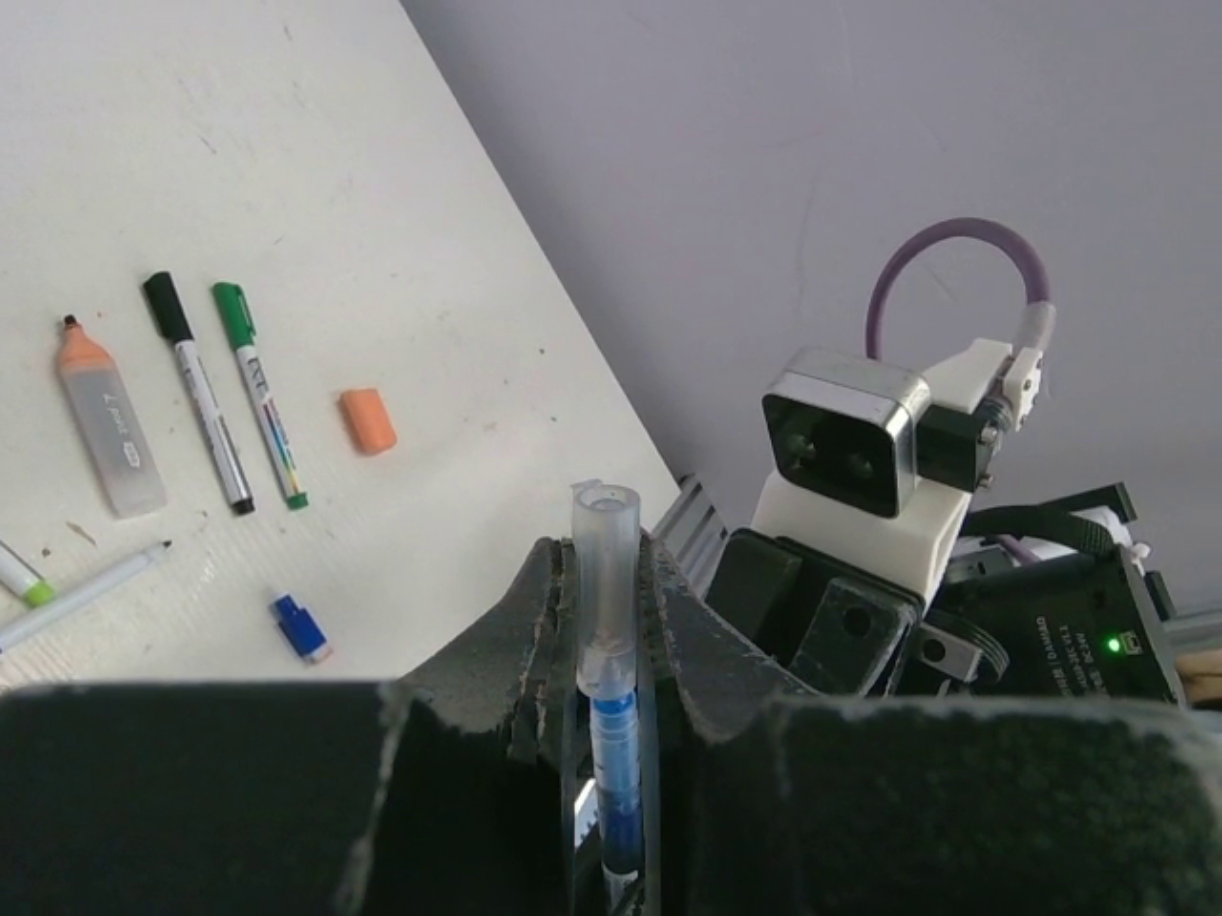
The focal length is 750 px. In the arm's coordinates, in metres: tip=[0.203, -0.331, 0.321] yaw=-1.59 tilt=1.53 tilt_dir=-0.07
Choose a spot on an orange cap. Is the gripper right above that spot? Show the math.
Orange cap: at (363, 405)
Where the gripper would land: (63, 774)
Error right in the image ≈ 0.073 m
Error up in the image ≈ 0.233 m
Image right, in the arm's axes = (cos(yaw), sin(yaw)) = (cos(-1.59), sin(-1.59)) = (-0.019, -1.000)
Image up, in the arm's axes = (-sin(yaw), cos(yaw)) = (1.000, -0.019)
Move = error right · image right + error up · image up = 0.073 · (-0.019, -1.000) + 0.233 · (1.000, -0.019) = (0.232, -0.077) m
Target = tip + move = (0.203, -0.331) + (0.232, -0.077) = (0.435, -0.408) m
Distance to move = √(0.232² + (-0.077)²) = 0.244 m
Lined up (within 0.02 m)? 0.244 ≥ 0.02, so no
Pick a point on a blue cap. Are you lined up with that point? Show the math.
Blue cap: at (294, 621)
Where the gripper would land: (63, 774)
Error right in the image ≈ 0.073 m
Error up in the image ≈ 0.090 m
Image right, in the arm's axes = (cos(yaw), sin(yaw)) = (cos(-1.59), sin(-1.59)) = (-0.019, -1.000)
Image up, in the arm's axes = (-sin(yaw), cos(yaw)) = (1.000, -0.019)
Move = error right · image right + error up · image up = 0.073 · (-0.019, -1.000) + 0.090 · (1.000, -0.019) = (0.089, -0.075) m
Target = tip + move = (0.203, -0.331) + (0.089, -0.075) = (0.292, -0.406) m
Distance to move = √(0.089² + (-0.075)²) = 0.116 m
Lined up (within 0.02 m)? 0.116 ≥ 0.02, so no
